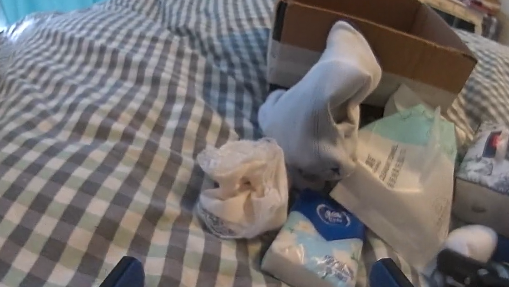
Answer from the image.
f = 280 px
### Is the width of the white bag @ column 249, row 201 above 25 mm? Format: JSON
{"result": true}

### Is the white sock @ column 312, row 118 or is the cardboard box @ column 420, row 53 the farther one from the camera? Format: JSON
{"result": "cardboard box"}

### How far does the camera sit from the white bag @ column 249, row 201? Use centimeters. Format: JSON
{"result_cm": 15.9}

